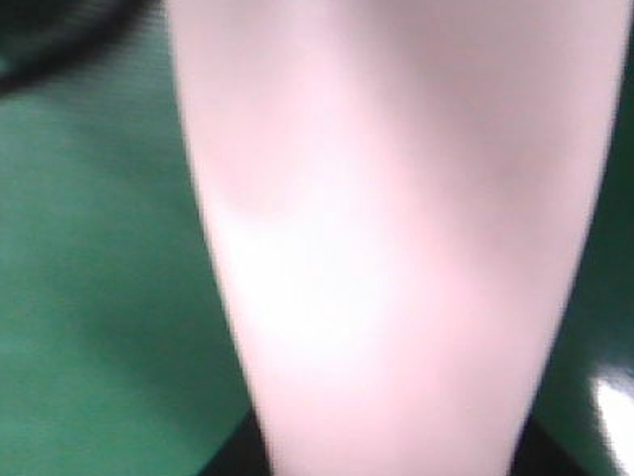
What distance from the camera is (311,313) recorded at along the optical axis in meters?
0.080

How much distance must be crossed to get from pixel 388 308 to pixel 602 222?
0.233 feet

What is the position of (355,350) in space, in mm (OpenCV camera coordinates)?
(4, 11, 80)

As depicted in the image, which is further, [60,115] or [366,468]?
[60,115]

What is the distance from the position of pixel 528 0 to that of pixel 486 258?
24 millimetres

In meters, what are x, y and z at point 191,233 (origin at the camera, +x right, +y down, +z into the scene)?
(-0.023, -0.001, 0.150)

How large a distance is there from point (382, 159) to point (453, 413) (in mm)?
29

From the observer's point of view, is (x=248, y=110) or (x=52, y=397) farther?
(x=52, y=397)

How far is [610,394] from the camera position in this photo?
0.155 metres

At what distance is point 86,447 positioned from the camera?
0.583 feet

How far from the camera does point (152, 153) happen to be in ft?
0.469

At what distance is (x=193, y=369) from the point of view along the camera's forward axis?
0.166m

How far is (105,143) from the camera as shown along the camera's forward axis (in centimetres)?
14.3

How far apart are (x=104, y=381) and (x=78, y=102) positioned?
0.060m

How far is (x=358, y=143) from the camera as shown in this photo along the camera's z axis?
7.3 centimetres

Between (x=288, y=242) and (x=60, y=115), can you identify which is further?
(x=60, y=115)

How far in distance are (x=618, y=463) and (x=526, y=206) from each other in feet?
0.358

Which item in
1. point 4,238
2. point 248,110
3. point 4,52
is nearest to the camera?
point 248,110

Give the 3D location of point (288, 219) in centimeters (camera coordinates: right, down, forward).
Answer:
(-0.3, -0.2, 7.8)

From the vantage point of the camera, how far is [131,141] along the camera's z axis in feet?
0.466

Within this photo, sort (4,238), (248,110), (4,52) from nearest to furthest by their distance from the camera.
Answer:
(248,110) → (4,52) → (4,238)

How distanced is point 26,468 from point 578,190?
146mm

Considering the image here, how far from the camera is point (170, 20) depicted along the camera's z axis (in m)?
0.079
